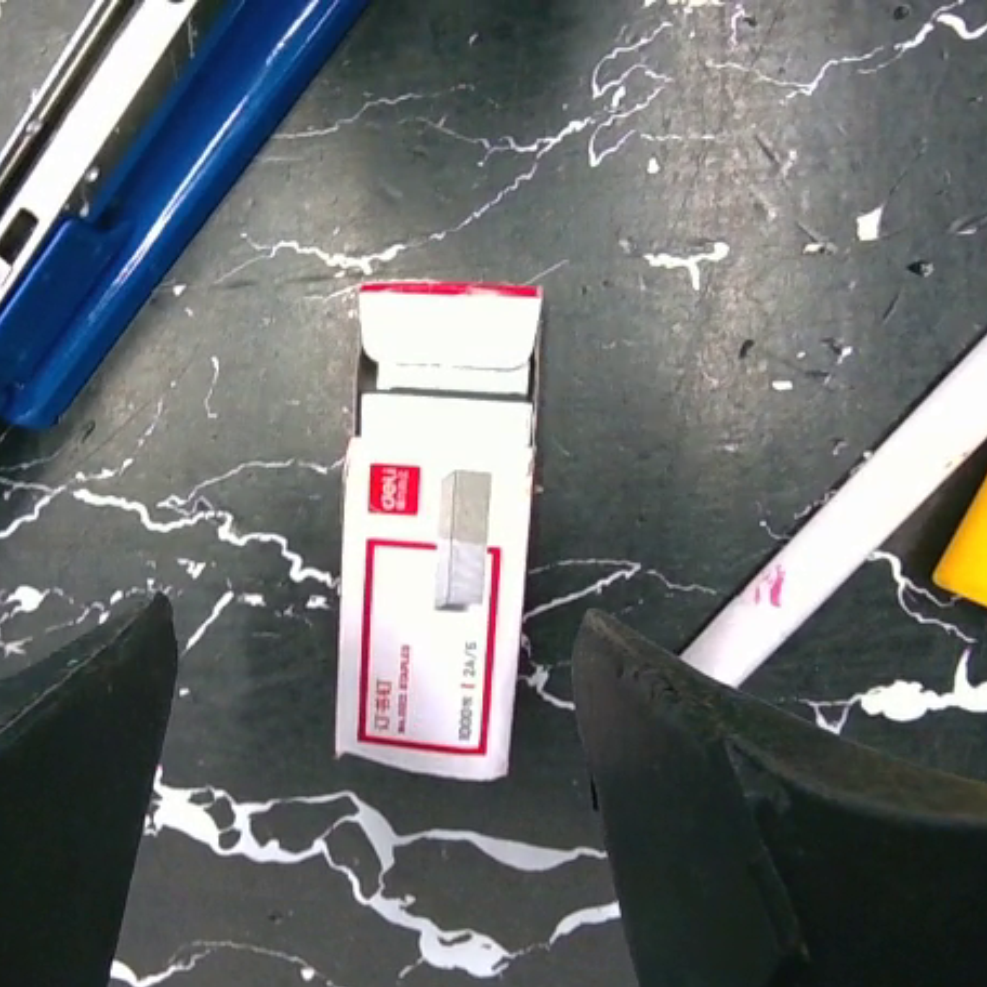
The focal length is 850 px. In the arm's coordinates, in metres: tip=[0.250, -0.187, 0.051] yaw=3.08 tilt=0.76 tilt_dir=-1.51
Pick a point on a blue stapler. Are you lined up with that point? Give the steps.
Blue stapler: at (167, 91)
Going straight down, the gripper lands at: (383, 606)
Error right in the image ≈ -0.040 m
Error up in the image ≈ 0.097 m
Image right, in the arm's axes = (cos(yaw), sin(yaw)) = (cos(3.08), sin(3.08)) = (-0.998, 0.062)
Image up, in the arm's axes = (-sin(yaw), cos(yaw)) = (-0.062, -0.998)
Move = error right * image right + error up * image up = -0.040 * (-0.998, 0.062) + 0.097 * (-0.062, -0.998) = (0.034, -0.099) m
New position = tip + move = (0.250, -0.187) + (0.034, -0.099) = (0.284, -0.286) m
Distance to move = sqrt(0.034^2 + (-0.099)^2) = 0.105 m
Lined up (within 0.02 m)? 0.105 >= 0.02, so no
